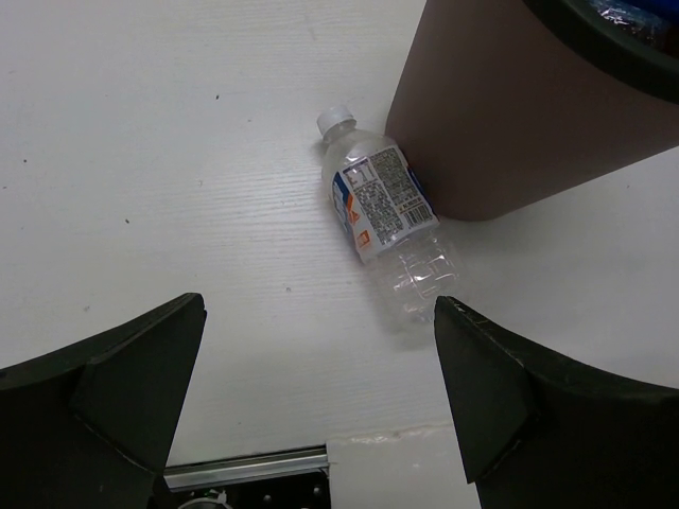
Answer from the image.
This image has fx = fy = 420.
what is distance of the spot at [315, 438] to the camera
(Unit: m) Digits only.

0.348

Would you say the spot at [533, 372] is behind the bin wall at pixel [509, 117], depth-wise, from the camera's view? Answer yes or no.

no

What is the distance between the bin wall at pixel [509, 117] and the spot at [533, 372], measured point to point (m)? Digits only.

0.173

